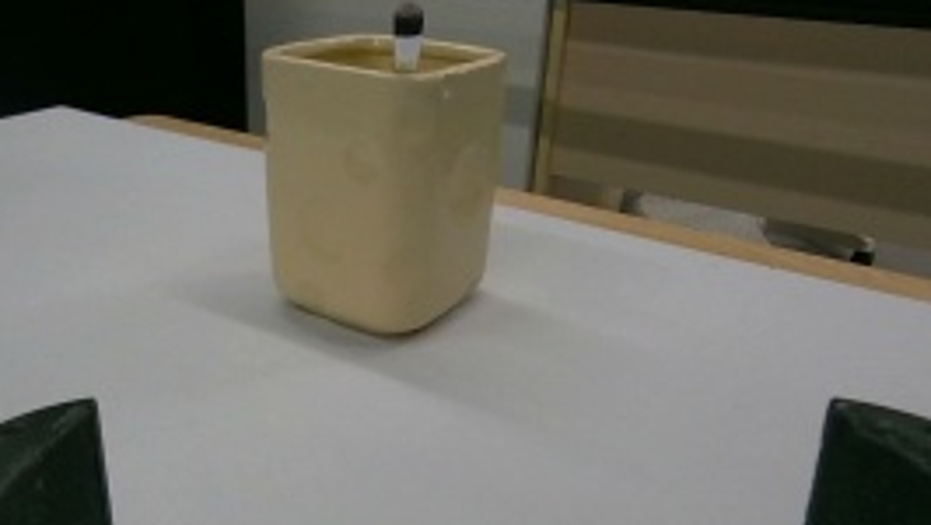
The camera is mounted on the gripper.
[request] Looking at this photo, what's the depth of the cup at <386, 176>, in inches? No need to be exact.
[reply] Depth: 11in.
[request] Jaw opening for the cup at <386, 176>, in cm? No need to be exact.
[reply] My estimate is 10cm.
